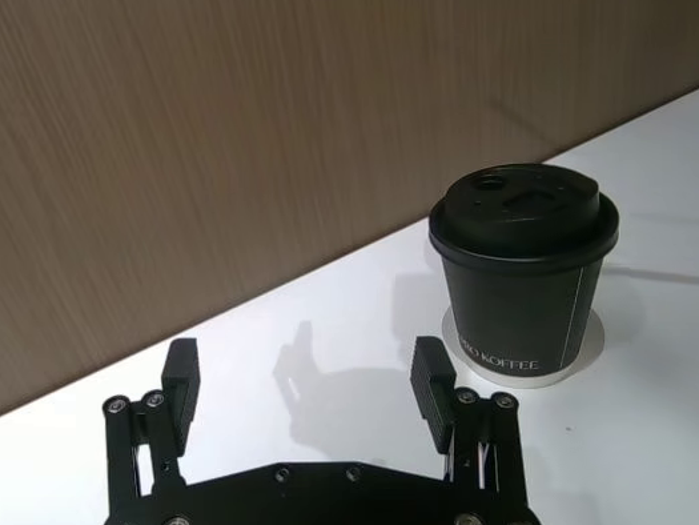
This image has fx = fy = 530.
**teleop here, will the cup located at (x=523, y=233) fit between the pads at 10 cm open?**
yes

